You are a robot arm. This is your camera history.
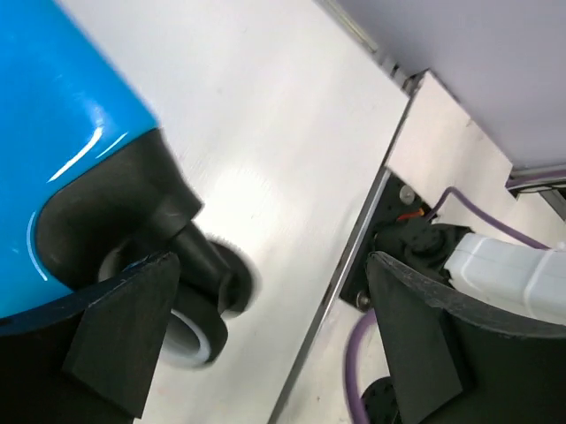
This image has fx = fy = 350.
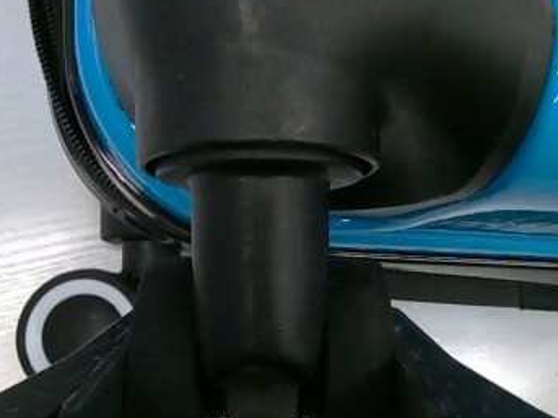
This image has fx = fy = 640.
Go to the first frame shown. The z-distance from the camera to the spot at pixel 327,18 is forty-six centimetres.
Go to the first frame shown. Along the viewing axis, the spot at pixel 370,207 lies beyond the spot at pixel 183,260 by thirty-three centimetres.
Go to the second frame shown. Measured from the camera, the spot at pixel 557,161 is twelve centimetres away.
